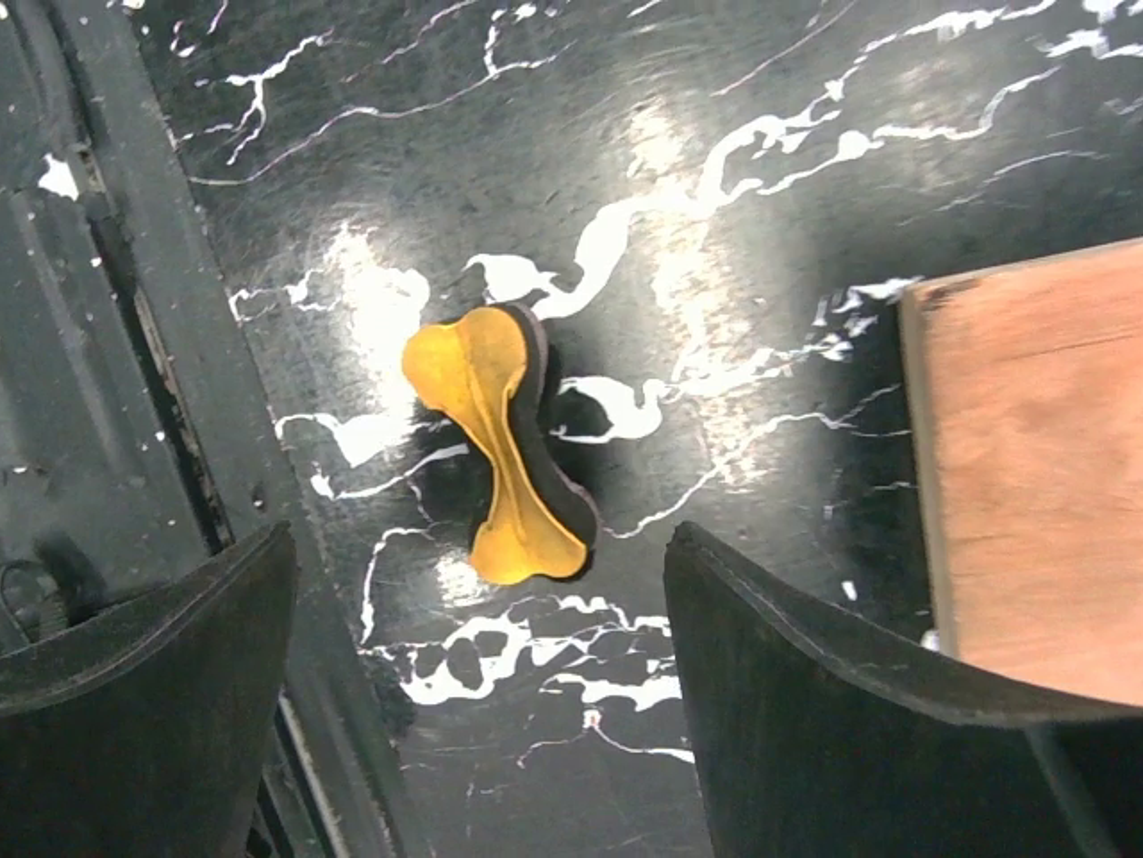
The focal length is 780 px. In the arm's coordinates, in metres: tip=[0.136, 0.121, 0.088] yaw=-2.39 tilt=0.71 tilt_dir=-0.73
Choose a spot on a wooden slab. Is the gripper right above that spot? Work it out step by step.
Wooden slab: at (1076, 353)
Going straight down, the gripper lands at: (479, 451)
Gap right in the image ≈ 0.156 m
Gap up in the image ≈ 0.029 m
Image right, in the arm's axes = (cos(yaw), sin(yaw)) = (cos(-2.39), sin(-2.39)) = (-0.731, -0.683)
Image up, in the arm's axes = (-sin(yaw), cos(yaw)) = (0.683, -0.731)
Move = gap right × image right + gap up × image up = 0.156 × (-0.731, -0.683) + 0.029 × (0.683, -0.731) = (-0.094, -0.128) m
New position = tip + move = (0.136, 0.121) + (-0.094, -0.128) = (0.042, -0.007) m
Distance to move = √((-0.094)² + (-0.128)²) = 0.159 m
Lined up (within 0.02 m)? 0.159 ≥ 0.02, so no
